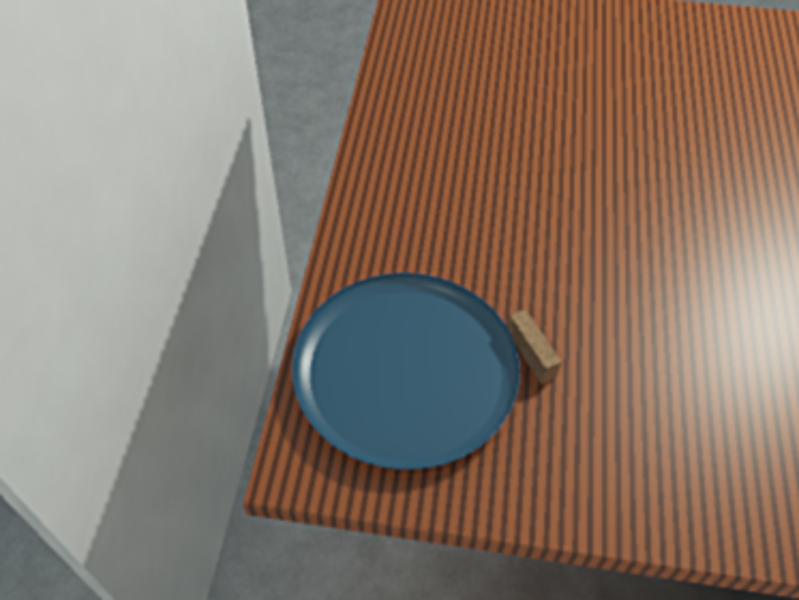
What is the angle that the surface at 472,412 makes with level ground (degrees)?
around 0°
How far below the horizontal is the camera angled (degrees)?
around 54°
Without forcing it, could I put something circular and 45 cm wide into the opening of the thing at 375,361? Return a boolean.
false
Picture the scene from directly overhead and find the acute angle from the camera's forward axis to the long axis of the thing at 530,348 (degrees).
around 27°
